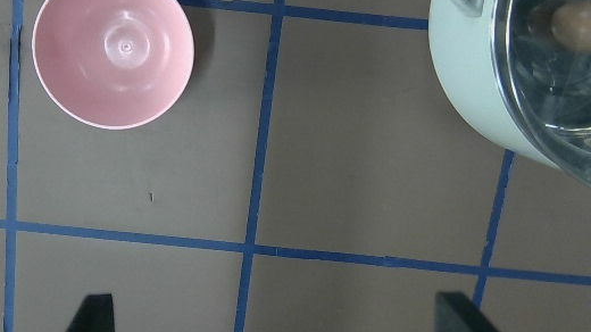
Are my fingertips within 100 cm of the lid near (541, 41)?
Yes
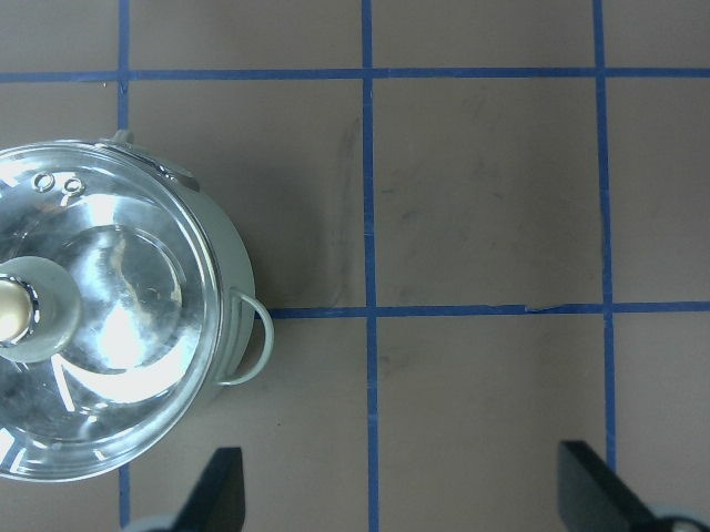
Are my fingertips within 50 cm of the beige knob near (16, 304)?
Yes
